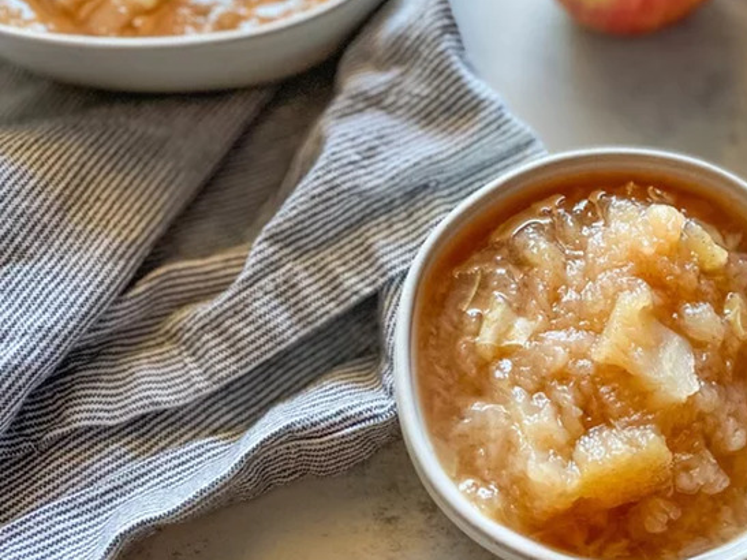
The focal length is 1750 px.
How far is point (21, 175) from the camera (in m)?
0.481
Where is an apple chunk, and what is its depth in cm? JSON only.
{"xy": [647, 348], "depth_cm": 41.3}
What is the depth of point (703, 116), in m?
0.543
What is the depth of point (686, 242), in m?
0.433
